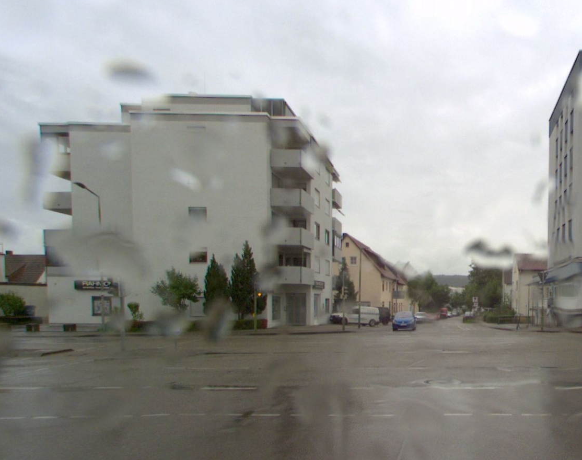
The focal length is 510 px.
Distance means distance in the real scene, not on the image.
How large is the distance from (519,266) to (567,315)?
3337 cm

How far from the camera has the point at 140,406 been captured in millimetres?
11304

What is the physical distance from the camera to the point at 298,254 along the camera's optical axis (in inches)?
1648

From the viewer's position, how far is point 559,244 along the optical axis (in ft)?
132

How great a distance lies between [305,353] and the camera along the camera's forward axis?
2087 cm

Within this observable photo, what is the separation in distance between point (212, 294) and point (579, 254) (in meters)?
25.2

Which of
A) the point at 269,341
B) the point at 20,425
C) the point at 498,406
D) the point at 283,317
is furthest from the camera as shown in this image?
the point at 283,317

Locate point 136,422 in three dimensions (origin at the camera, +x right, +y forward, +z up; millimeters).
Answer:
(-2563, 9408, -3280)

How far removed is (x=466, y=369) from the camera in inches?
556

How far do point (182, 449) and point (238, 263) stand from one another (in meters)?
29.2

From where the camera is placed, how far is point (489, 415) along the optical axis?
7.79 metres

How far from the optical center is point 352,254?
67.2 metres

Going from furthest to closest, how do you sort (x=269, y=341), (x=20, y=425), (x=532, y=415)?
(x=269, y=341) > (x=20, y=425) > (x=532, y=415)

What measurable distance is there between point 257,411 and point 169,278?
27.3m

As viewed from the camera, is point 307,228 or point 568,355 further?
point 307,228

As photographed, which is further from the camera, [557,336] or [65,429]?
[557,336]

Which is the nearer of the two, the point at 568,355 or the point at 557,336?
the point at 568,355

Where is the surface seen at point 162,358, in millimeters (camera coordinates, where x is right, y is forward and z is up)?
(-4971, 22228, -5196)

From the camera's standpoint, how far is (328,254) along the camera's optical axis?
158ft

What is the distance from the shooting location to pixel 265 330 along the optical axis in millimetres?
34308

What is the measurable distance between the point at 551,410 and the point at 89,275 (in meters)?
37.4

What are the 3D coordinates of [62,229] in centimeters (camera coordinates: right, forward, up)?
(-1605, 4499, -48)

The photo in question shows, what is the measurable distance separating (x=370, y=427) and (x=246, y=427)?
6.82 ft
